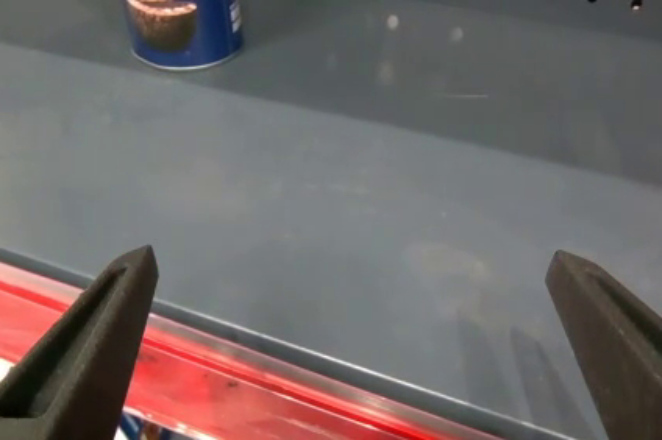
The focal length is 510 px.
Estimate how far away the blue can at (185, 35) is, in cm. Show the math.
Real size ≈ 5.7 cm
Edge pixels: (130, 35), (241, 35)
Size in pixels = 241 − 130 = 111 px
Depth = focal length × real size ÷ size in pixels = 510 × 5.7 ÷ 111 = 26.2 cm
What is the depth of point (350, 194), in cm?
20.7
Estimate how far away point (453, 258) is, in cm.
18.6
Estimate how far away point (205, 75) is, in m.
0.264
